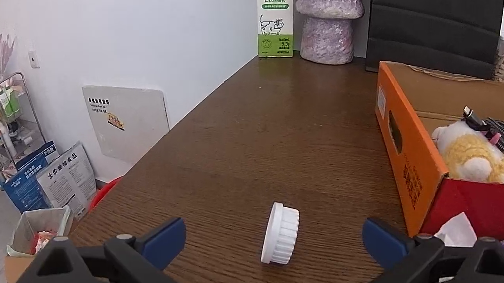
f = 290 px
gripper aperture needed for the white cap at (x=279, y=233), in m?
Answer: 0.019 m
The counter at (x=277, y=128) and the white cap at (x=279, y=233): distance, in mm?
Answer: 186 mm
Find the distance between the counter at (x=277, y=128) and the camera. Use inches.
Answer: 13.3 in
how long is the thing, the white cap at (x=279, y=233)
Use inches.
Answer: 1.5 in
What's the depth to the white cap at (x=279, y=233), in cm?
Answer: 16.8 cm
